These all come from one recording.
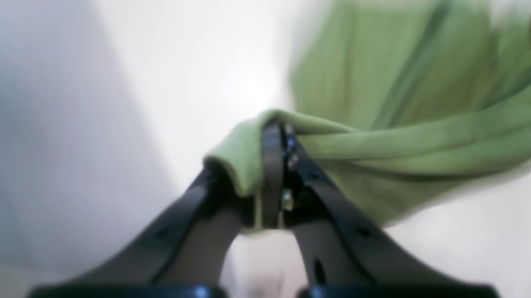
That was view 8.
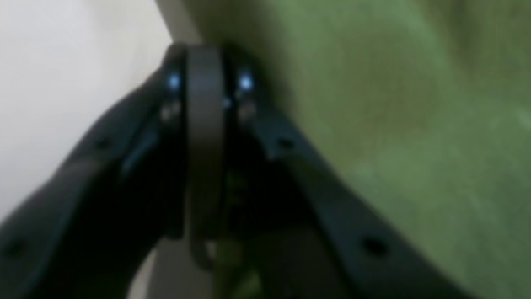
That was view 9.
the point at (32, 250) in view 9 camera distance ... 5.9 centimeters
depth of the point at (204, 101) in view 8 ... 26.6 centimeters
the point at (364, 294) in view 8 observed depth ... 3.8 centimeters
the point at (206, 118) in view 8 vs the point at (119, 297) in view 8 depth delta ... 22.5 centimeters
